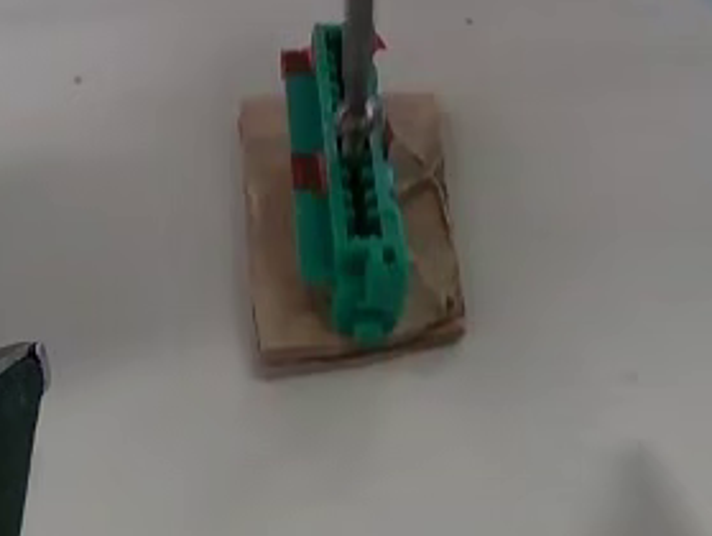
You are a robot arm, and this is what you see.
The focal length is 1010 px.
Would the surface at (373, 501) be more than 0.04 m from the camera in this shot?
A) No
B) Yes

B

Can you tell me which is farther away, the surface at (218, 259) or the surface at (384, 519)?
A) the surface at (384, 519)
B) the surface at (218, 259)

B

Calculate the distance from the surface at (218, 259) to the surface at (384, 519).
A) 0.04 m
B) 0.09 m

A

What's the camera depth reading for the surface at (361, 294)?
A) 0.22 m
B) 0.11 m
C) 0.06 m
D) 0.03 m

B

